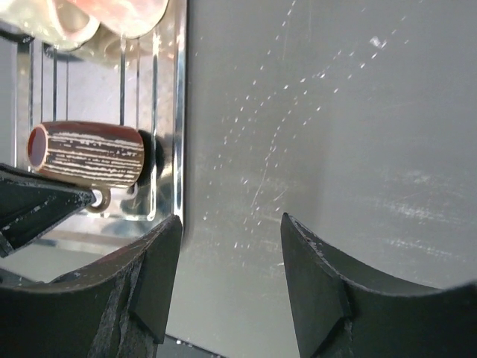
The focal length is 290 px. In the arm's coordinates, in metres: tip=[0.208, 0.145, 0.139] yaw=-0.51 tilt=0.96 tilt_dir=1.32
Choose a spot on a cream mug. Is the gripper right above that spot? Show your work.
Cream mug: pixel (130, 19)
Where the gripper would land: (282, 209)
Offset right in the image ≈ -0.144 m
Offset up in the image ≈ 0.188 m
Image right, in the arm's axes = (cos(yaw), sin(yaw)) = (cos(-0.51), sin(-0.51)) = (0.873, -0.488)
Image up, in the arm's axes = (-sin(yaw), cos(yaw)) = (0.488, 0.873)
Move = offset right × image right + offset up × image up = -0.144 × (0.873, -0.488) + 0.188 × (0.488, 0.873) = (-0.034, 0.234) m
Goal = tip + move = (0.208, 0.145) + (-0.034, 0.234) = (0.174, 0.379) m
Length of the move = √((-0.034)² + 0.234²) = 0.236 m
Lined up (within 0.02 m)? 0.236 ≥ 0.02, so no
